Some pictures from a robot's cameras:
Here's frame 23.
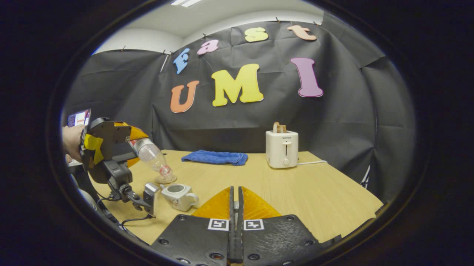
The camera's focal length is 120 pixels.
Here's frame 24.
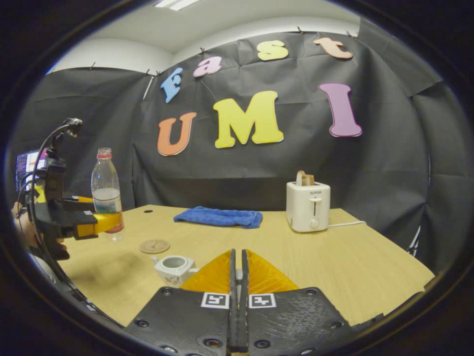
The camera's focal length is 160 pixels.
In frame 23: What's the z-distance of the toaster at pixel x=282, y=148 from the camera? 427 millimetres.
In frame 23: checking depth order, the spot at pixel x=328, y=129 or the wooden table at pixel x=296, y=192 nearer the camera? the wooden table at pixel x=296, y=192
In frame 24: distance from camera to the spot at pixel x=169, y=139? About 947 millimetres.
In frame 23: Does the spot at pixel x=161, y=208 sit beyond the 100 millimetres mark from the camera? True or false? True
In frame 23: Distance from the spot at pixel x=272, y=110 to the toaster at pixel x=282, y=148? Just about 297 millimetres.
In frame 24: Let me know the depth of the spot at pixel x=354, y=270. I'd say 188 millimetres.
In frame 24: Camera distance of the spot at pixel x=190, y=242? Roughly 420 millimetres.
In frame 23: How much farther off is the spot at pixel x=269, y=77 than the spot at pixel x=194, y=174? The spot at pixel x=269, y=77 sits 176 millimetres further back.
